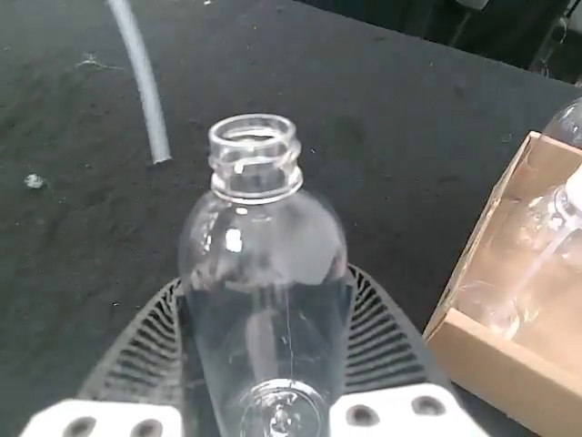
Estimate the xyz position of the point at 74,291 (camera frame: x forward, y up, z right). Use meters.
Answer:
(0.227, -0.042, -0.115)

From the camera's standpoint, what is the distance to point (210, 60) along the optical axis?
0.347 m

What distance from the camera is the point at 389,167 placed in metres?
0.282

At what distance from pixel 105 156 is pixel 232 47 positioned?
0.490 ft

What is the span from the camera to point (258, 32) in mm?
371

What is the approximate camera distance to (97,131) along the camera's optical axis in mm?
296

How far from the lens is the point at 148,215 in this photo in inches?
10.10

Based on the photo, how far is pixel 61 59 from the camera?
34.2 centimetres

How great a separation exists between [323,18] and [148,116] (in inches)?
7.54

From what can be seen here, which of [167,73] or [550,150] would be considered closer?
[550,150]

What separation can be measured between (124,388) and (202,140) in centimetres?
21.7

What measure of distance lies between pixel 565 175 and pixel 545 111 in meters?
0.093

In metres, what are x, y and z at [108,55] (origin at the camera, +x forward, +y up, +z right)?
(0.347, 0.133, -0.148)

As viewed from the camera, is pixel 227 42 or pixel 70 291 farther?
pixel 227 42

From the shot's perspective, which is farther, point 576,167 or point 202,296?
point 576,167

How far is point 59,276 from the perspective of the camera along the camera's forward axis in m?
0.231

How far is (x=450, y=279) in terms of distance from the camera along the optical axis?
23.4 centimetres
